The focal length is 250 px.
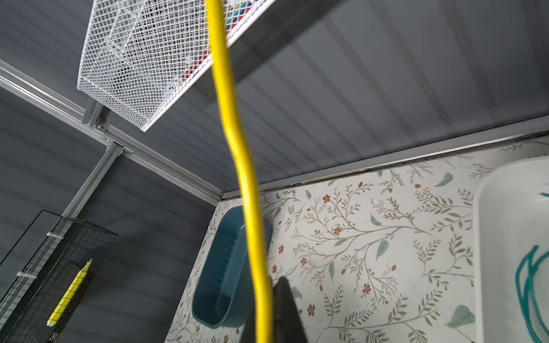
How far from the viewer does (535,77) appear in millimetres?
291

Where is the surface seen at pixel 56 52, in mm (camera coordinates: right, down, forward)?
(-466, -240, 507)

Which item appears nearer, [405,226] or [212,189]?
[405,226]

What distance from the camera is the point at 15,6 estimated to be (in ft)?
1.39

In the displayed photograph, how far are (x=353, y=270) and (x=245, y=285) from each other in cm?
22.8

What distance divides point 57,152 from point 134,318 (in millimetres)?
488

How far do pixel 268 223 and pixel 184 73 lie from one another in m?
0.42

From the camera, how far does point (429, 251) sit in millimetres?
344

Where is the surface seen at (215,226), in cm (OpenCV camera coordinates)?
(-19.7, 16.6, 83.3)

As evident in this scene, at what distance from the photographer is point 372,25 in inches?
11.37

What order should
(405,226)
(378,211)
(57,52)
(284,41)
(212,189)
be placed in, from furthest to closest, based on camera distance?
(212,189)
(57,52)
(378,211)
(405,226)
(284,41)

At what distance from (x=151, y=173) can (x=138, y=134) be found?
144 mm

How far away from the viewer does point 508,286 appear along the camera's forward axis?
0.26 meters

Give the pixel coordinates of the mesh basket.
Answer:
(134,50)

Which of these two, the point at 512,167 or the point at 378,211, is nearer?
the point at 512,167

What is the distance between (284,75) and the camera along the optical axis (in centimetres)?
39.5

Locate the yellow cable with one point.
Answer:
(255, 240)

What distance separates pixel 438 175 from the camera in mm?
377

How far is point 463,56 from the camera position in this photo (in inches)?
11.49
